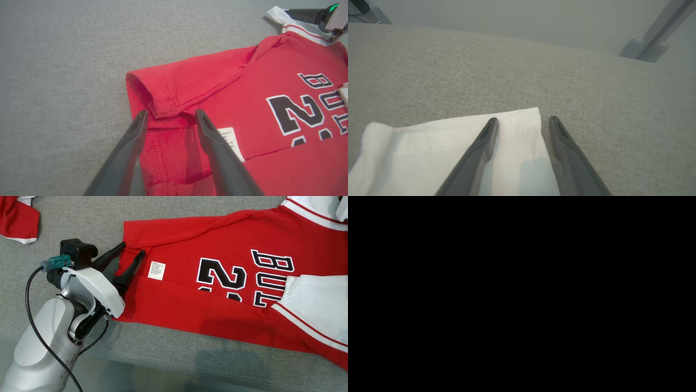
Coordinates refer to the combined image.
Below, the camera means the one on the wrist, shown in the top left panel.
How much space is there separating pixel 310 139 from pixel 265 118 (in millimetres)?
62

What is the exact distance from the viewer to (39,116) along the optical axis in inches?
3.91

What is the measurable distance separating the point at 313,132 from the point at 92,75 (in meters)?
0.244

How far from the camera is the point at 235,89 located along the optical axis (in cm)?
14.8

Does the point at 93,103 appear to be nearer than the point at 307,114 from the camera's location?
Yes

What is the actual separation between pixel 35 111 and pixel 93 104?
0.044m

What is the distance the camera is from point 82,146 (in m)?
0.097

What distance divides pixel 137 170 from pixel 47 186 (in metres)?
0.059

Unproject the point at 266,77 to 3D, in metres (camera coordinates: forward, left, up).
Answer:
(0.165, -0.116, 0.034)

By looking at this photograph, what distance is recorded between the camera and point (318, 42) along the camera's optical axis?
22.3cm

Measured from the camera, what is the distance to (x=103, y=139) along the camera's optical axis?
0.101 m

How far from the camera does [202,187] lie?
3.77 inches

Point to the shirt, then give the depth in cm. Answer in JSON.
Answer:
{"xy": [211, 79], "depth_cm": 13.8}

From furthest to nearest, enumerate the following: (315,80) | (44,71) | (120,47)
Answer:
(315,80) → (120,47) → (44,71)

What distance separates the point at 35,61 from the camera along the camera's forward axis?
119 millimetres

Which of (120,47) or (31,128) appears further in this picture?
(120,47)

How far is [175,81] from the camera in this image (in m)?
0.118

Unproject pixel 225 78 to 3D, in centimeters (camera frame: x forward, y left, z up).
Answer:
(14.3, -5.5, 2.8)
